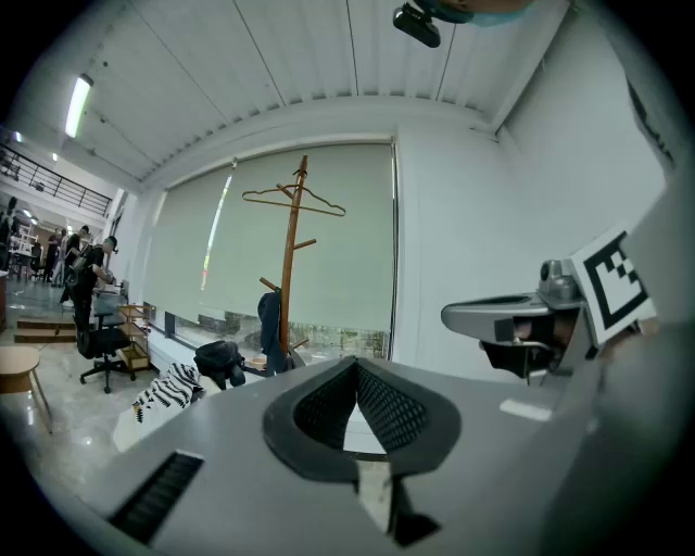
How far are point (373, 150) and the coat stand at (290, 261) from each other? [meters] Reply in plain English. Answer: A straight line from point (373, 150) to the coat stand at (290, 261) would be 1.390 m long.
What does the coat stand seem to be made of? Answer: It seems to be made of brown wood.
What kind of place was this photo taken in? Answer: A bright indoor workspace
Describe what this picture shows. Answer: A wide-angle view over a gripper shows a room with a wooden coat stand in front of a large window with a lowered blind, an office chair and several people off to the left, and a black-and-white marker on a device at the right.
